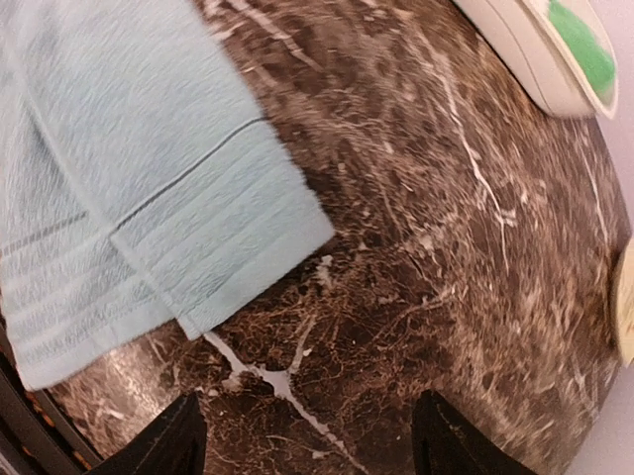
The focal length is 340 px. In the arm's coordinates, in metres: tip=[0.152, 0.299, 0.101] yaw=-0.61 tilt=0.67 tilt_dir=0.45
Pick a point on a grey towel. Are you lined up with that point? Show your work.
Grey towel: pixel (157, 203)
Spot straight below the gripper: (250, 354)
Error right in the picture ≈ -0.051 m
Error up in the picture ≈ 0.079 m
Picture right, in the arm's axes = (cos(yaw), sin(yaw)) = (cos(-0.61), sin(-0.61)) = (0.820, -0.573)
Picture up, in the arm's axes = (-sin(yaw), cos(yaw)) = (0.573, 0.820)
Move = error right × picture right + error up × picture up = -0.051 × (0.820, -0.573) + 0.079 × (0.573, 0.820) = (0.003, 0.094) m
New position = tip + move = (0.152, 0.299) + (0.003, 0.094) = (0.155, 0.393) m
Distance to move = √(0.003² + 0.094²) = 0.094 m
Lined up (within 0.02 m)? 0.094 ≥ 0.02, so no
